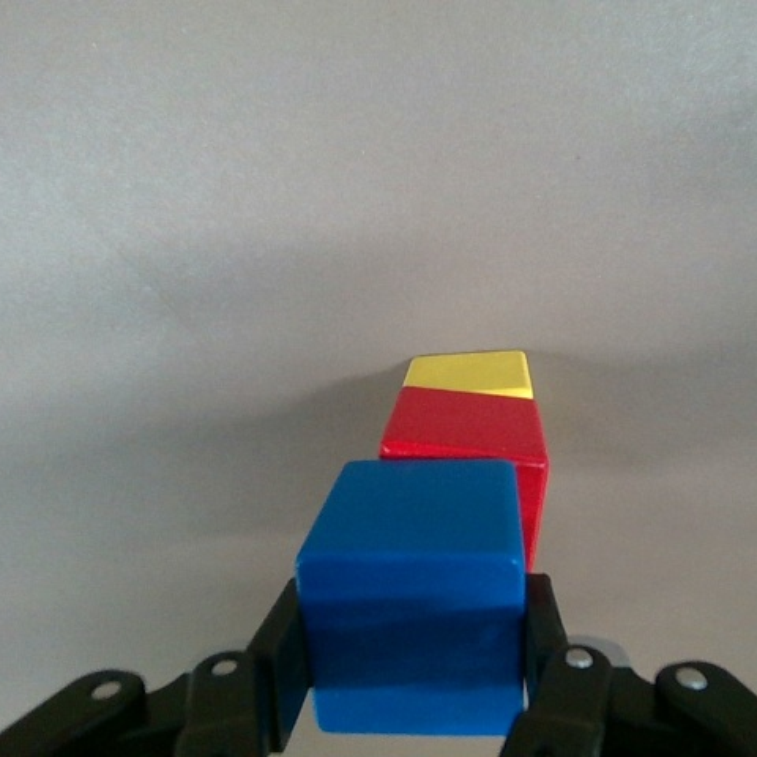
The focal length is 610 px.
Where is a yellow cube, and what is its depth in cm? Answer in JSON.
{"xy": [472, 374], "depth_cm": 24.3}
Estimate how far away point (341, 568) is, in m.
0.130
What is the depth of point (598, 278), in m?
0.253
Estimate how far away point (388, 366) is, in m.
0.270
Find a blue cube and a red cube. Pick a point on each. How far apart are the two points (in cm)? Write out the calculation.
Blue cube: at (410, 607), depth ≈ 13.2 cm
Red cube: at (466, 454), depth ≈ 17.8 cm
Offset in the image plane ≈ 3.0 cm
Depth offset = 17.8 - 13.2 = 4.6 cm
Straight-line distance = √(offset in the image plane² + depth offset²) = √(3.0² + 4.6²) = 5.5 cm
